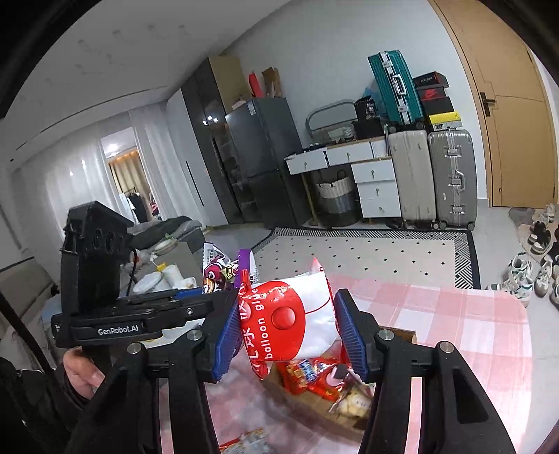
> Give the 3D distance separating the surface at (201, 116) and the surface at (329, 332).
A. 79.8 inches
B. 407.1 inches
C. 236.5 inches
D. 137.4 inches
D
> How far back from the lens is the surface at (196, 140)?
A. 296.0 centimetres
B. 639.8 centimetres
A
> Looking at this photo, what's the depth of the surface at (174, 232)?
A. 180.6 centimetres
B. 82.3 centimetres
A
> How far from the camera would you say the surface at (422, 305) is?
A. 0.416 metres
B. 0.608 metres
A
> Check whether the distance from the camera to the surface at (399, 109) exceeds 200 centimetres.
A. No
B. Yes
A
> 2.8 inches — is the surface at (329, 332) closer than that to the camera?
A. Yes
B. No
B
